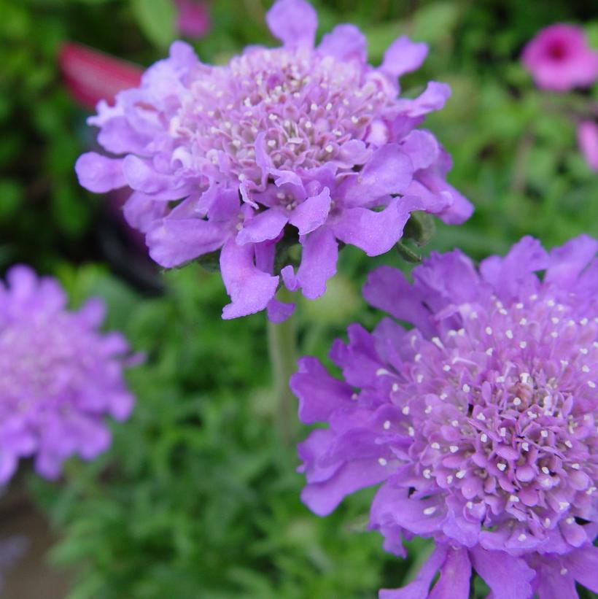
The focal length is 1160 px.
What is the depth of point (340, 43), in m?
0.155
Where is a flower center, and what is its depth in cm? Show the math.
Location: (277, 109)
Edge pixels: (170, 125), (393, 94)
Span in pixels = sqrt((393 - 170)**2 + (125 - 94)**2) = 225 px
Actual span ~ 2.8 cm
Depth = focal length * actual span / span in pixels = 1160 * 2.8 / 225 = 14.4 cm
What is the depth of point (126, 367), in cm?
23.2
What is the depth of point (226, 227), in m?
0.138
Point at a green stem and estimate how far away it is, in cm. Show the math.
Location: (284, 372)
Edge pixels: (281, 290), (288, 445)
Span in pixels = sqrt((288 - 281)**2 + (445 - 290)**2) = 155 px
Actual span ~ 2.3 cm
Depth = focal length * actual span / span in pixels = 1160 * 2.3 / 155 = 17.2 cm
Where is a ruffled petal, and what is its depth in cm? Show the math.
Location: (375, 225)
Edge pixels: (338, 238), (422, 206)
Span in pixels = sqrt((422 - 338)**2 + (238 - 206)**2) = 90 px
Actual span ~ 1.0 cm
Depth = focal length * actual span / span in pixels = 1160 * 1.0 / 90 = 12.9 cm
